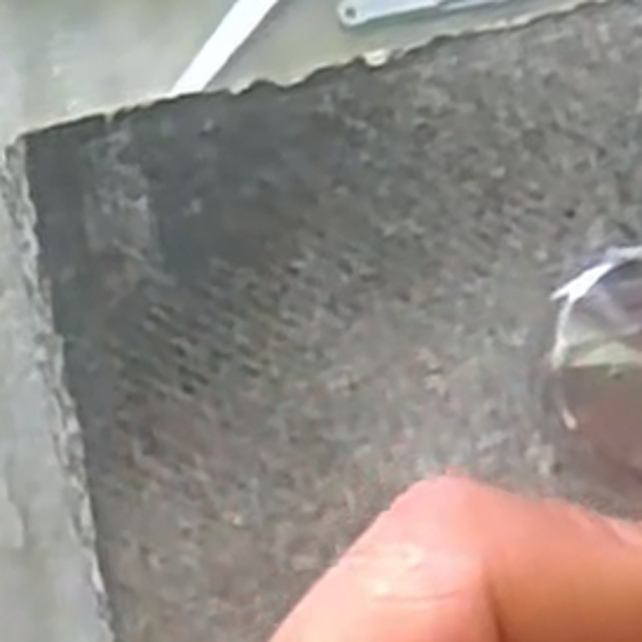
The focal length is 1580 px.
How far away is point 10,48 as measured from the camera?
0.318 m

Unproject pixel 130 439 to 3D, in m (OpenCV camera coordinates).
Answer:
(-0.031, 0.019, 0.258)

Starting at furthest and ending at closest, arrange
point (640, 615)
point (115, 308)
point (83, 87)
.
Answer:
point (83, 87)
point (115, 308)
point (640, 615)

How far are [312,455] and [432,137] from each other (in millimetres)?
57

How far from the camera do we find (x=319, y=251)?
0.264 meters

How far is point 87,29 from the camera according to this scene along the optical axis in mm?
319

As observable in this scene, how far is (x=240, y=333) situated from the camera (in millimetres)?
261

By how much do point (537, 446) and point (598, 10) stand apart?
0.075 metres

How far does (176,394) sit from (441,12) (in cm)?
11.0

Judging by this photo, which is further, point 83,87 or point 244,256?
point 83,87

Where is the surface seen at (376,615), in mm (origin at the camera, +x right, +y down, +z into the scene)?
(5, 26, 142)

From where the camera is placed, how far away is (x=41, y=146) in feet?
0.854

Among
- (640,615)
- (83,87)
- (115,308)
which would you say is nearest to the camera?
(640,615)

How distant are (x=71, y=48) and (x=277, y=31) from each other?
0.042 m

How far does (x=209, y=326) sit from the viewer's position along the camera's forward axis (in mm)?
260

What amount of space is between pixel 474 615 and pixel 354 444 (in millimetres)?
119

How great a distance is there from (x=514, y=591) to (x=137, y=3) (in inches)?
8.07

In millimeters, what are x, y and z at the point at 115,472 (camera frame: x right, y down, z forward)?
(-33, 25, 257)

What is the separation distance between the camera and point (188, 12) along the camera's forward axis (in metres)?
0.321

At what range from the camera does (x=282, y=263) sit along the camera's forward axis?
0.263m

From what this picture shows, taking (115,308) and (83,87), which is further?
(83,87)

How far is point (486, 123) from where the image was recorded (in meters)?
0.268
